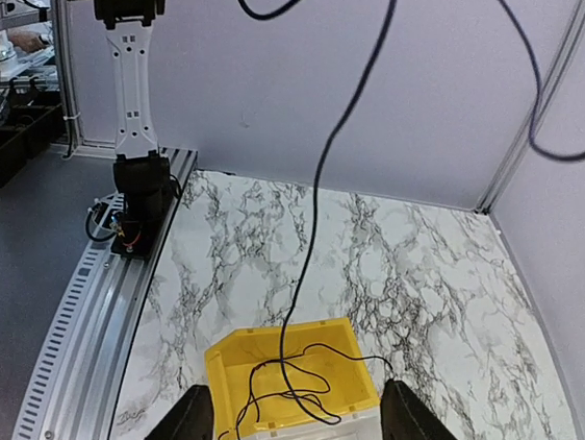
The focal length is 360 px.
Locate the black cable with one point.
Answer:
(315,210)

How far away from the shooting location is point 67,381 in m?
0.37

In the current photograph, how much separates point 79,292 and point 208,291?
0.660 ft

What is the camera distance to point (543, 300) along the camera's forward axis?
1.959 ft

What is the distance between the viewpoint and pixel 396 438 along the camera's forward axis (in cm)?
8.0

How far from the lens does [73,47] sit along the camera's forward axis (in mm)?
582

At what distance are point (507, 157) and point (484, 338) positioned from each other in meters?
0.46

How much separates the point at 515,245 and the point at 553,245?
0.405 feet

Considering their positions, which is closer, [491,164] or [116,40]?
[116,40]

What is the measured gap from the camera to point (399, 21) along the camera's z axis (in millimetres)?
576

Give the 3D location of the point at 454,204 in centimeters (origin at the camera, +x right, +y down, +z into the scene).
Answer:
(41.8, -3.9, 86.4)

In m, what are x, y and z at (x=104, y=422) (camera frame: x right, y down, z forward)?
(-0.226, 0.243, 0.344)

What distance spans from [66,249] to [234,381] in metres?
0.35

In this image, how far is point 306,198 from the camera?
0.72 metres

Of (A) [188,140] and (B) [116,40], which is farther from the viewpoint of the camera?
(A) [188,140]

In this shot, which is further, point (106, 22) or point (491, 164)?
point (491, 164)

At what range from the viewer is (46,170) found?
25.31 inches

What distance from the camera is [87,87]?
64.8 centimetres
